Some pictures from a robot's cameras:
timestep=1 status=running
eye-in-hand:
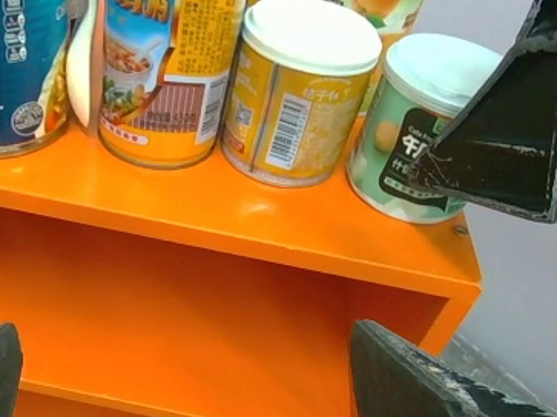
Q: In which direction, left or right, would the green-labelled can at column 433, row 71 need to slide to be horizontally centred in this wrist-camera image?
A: left
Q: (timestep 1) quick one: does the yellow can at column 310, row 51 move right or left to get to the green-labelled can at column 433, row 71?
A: right
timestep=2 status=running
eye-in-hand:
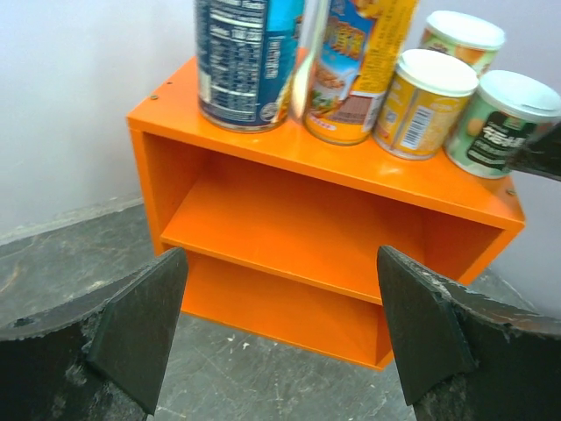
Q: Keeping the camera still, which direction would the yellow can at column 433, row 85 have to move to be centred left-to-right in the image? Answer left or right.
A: left
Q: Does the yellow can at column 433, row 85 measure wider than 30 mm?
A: yes
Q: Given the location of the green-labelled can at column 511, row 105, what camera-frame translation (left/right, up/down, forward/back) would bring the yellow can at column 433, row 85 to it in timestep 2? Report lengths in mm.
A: right: 60 mm / down: 15 mm / forward: 0 mm
